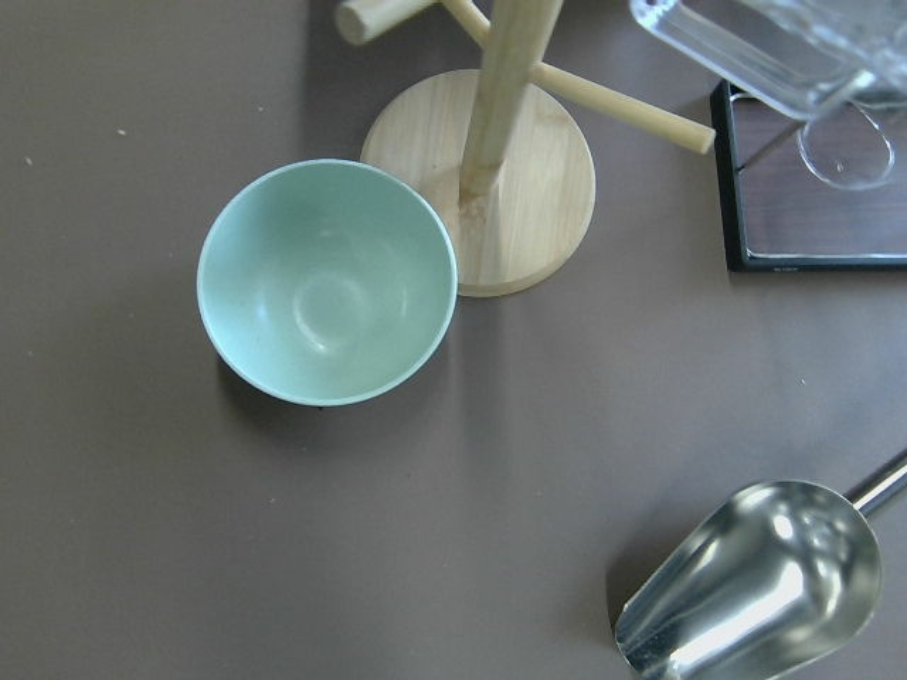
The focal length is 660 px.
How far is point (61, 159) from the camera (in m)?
0.398
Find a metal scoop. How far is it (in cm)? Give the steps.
Position in the image: (773, 584)
Edges: (623, 612), (879, 555)
Size in pixels = sqrt((879 - 623)**2 + (612 - 555)**2) = 262 px
True size ~ 13.9 cm
Depth = focal length * true size / size in pixels = 660 * 13.9 / 262 = 35.0 cm
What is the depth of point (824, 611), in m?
0.357
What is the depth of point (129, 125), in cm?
40.6
